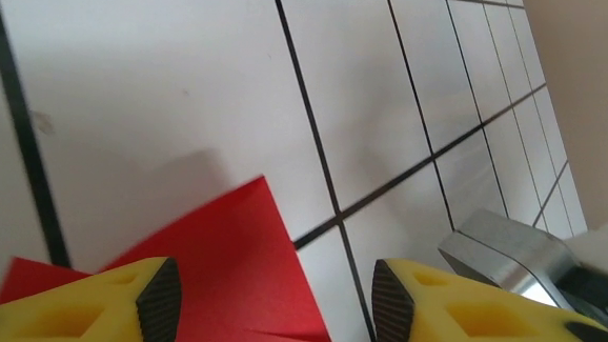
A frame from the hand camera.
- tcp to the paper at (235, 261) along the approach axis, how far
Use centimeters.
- 2.3 centimeters
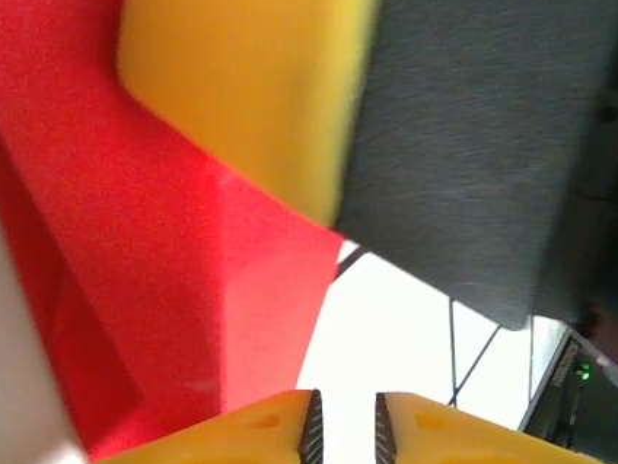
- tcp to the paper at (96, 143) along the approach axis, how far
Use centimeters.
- 1.2 centimeters
